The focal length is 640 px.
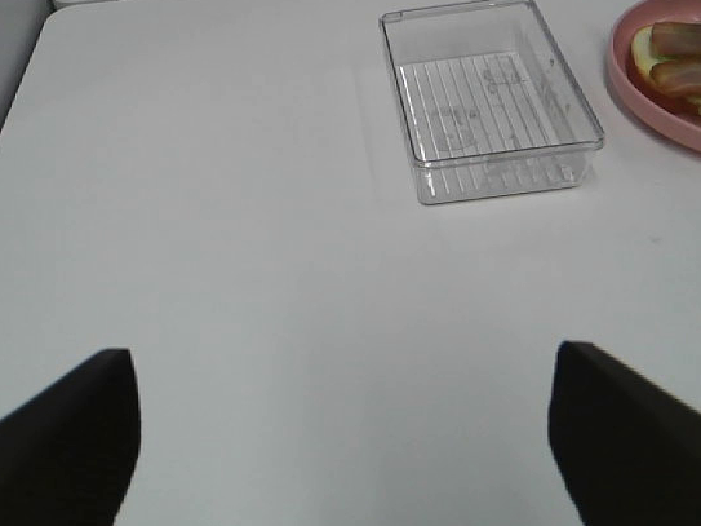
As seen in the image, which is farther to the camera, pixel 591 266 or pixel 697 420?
pixel 591 266

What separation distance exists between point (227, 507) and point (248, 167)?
0.26 m

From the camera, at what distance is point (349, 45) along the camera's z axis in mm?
601

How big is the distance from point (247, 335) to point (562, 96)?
0.30m

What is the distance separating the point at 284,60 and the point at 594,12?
301 mm

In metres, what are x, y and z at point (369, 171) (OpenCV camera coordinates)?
(0.015, -0.073, 0.500)

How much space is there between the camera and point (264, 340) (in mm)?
414

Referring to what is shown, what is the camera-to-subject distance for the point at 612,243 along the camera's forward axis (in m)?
0.44

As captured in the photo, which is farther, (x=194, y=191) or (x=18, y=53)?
(x=18, y=53)

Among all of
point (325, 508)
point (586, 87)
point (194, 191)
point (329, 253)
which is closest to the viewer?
point (325, 508)

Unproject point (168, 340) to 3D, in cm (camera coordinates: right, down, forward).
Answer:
(-11.8, 5.0, 41.8)

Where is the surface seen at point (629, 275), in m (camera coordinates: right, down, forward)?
(0.184, 0.008, 0.427)

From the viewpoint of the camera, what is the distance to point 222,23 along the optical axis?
638 millimetres

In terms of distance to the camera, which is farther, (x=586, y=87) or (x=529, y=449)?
(x=586, y=87)

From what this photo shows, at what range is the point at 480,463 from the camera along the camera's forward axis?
35.9 centimetres

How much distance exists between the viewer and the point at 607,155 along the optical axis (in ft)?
1.62

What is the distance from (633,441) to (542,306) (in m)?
0.33

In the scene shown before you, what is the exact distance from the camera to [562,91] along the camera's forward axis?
0.49m

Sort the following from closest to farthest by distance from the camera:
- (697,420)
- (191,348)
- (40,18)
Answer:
(697,420)
(191,348)
(40,18)

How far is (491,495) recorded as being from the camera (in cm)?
34.9

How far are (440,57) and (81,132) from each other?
0.33 meters

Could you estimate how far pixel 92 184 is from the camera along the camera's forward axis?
1.673 ft

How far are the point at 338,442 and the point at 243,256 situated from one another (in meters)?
0.15
